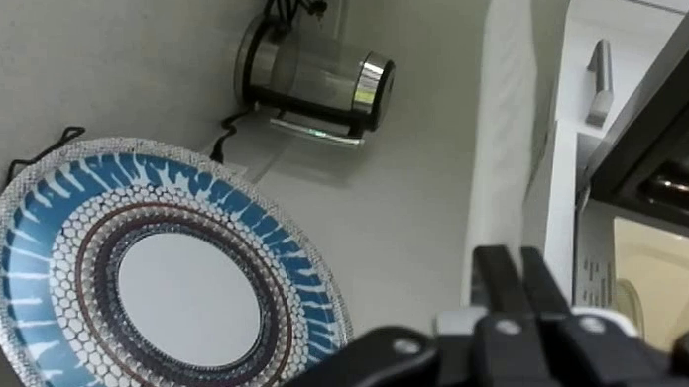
Operator: Is the plate at column 66, row 301 nearer to the point the photo was taken from than the kettle at column 314, row 75?
A) Yes
B) No
Robot: A
Operator: distance from camera to the point at column 655, row 121?
A) 0.964 m
B) 0.466 m
Robot: B
Operator: What distance is the point at column 324, row 167 from the camera at?
A) 4.005 m
B) 1.259 m
C) 2.245 m
D) 7.143 m
Robot: B
Operator: Measure how much further back the point at column 55, row 80 is relative to the point at column 401, row 338.
A) 1.042 m
B) 0.631 m
C) 1.721 m
Robot: B
